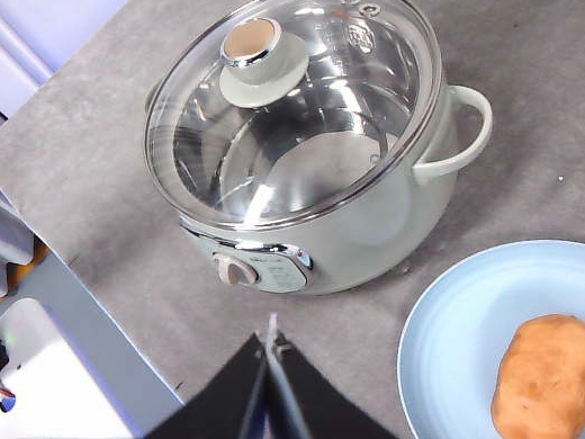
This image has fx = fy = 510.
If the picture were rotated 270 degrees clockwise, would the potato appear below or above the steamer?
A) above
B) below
A

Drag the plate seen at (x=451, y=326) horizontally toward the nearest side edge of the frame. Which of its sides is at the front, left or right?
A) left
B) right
B

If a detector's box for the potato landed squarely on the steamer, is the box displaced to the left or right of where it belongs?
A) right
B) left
B

